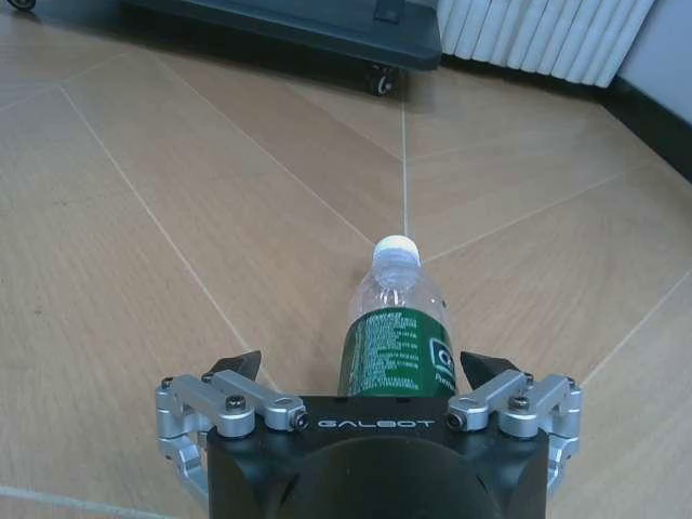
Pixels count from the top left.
Depth to the spot at pixel (624, 330), please. Reply in plain English. Answer: Looks like 12.9 in.
Range to the spot at pixel (270, 208)? Reply in plain English. Answer: 14.4 in from the camera.
distance from camera to the spot at pixel (96, 130)? Reply in plain English. Answer: Somewhere near 16.3 in.
Tell me the distance between the camera and the spot at pixel (596, 494). Reply in plain English. Answer: Estimated at 8.7 in.
Give me the depth of the spot at pixel (78, 162). Reply in plain English. Answer: Somewhere near 14.4 in.
Measured from the camera, is the spot at pixel (297, 376) farther than the spot at pixel (651, 289)? Return a boolean. Answer: false
